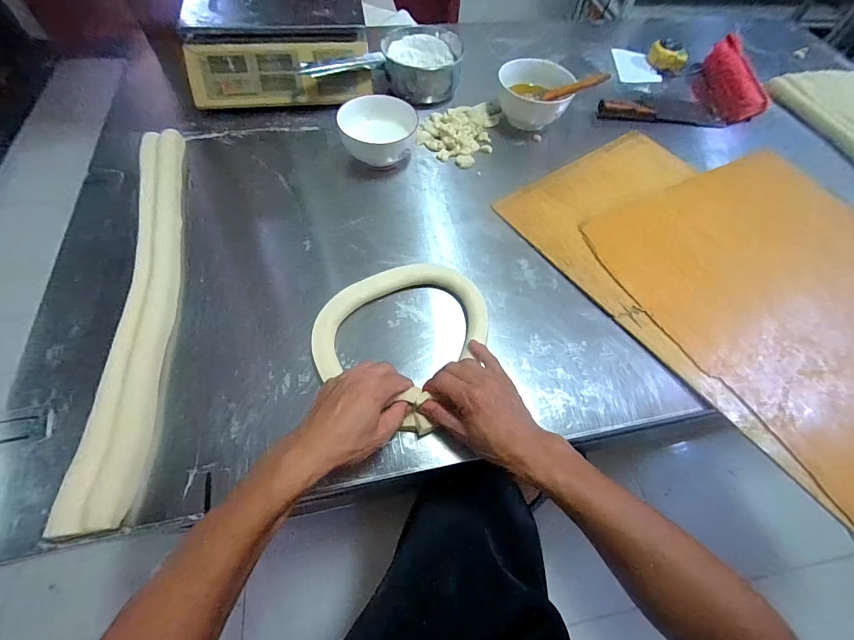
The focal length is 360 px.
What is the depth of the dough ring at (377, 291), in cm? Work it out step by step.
Edge pixels: (482, 296), (402, 429)
True size ≈ 20.6 cm
Apparent size = √((482 − 402)² + (429 − 296)²) = 155 px
Distance from the camera = focal length × true size / apparent size = 360 × 20.6 / 155 = 47.8 cm
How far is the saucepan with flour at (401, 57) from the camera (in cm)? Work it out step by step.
Edge pixels: (303, 65), (443, 102)
True size ≈ 29.9 cm
Apparent size = √((443 − 303)² + (102 − 65)²) = 145 px
Distance from the camera = focal length × true size / apparent size = 360 × 29.9 / 145 = 74.2 cm
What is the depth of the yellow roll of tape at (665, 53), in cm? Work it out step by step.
Edge pixels: (646, 56), (688, 56)
True size ≈ 10.1 cm
Apparent size = 688 − 646 = 42 px
Distance from the camera = focal length × true size / apparent size = 360 × 10.1 / 42 = 86.6 cm
